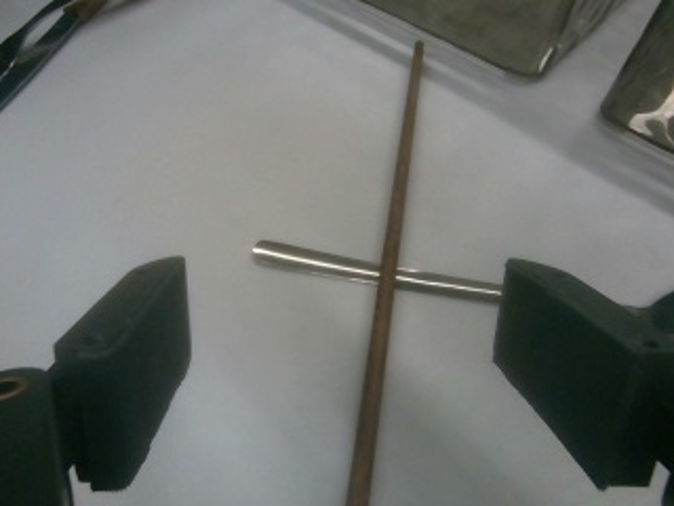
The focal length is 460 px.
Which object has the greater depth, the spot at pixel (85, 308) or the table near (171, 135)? table near (171, 135)
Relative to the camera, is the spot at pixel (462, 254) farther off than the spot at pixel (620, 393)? yes
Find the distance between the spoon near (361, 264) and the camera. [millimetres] 171
